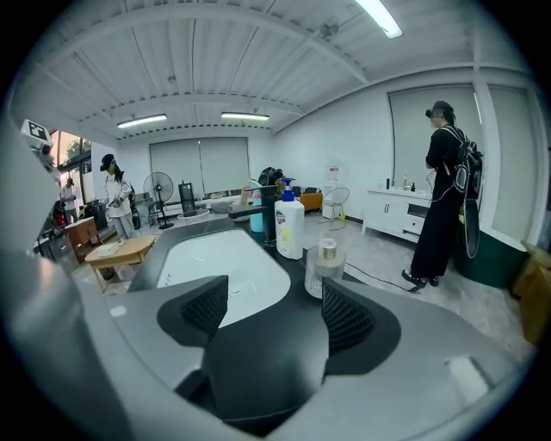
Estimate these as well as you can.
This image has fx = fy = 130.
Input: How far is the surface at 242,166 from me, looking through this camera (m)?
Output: Approx. 4.76 meters.
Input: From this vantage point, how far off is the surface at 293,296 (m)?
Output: Approx. 0.22 meters.
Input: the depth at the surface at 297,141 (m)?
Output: Approx. 3.69 meters.
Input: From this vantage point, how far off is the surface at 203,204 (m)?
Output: Approx. 4.15 meters.
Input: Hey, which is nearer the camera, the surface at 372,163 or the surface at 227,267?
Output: The surface at 227,267.
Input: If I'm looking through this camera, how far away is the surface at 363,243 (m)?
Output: Approx. 1.71 meters.
